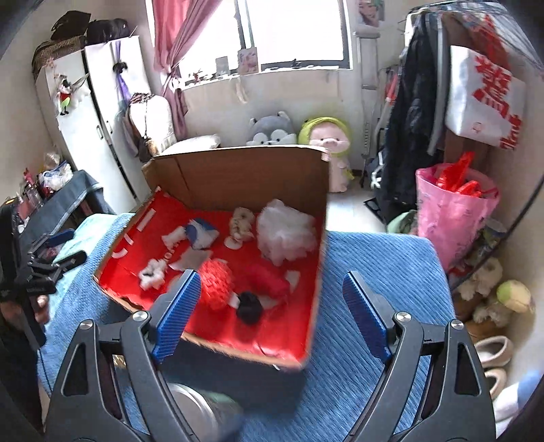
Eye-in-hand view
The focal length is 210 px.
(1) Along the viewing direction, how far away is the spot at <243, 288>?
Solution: Approximately 1.0 feet.
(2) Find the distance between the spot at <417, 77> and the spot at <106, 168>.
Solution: Approximately 6.8 feet.
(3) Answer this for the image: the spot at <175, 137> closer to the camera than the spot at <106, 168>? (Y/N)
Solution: N.
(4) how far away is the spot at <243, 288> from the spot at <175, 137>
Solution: Approximately 6.4 feet.
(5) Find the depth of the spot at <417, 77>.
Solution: Approximately 1.6 feet.
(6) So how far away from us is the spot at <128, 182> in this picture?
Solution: Approximately 5.2 feet.
